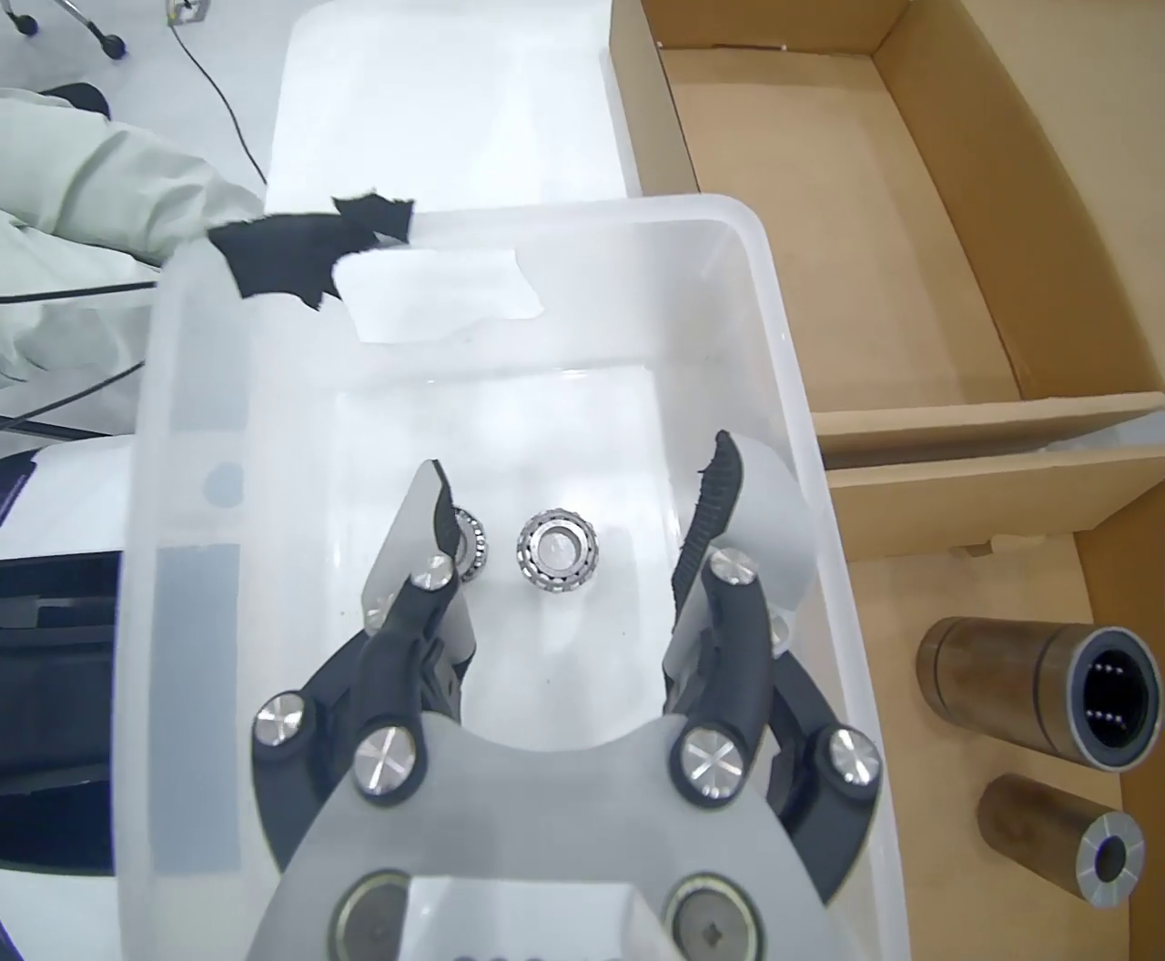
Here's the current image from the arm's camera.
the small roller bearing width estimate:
4 cm
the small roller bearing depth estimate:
20 cm
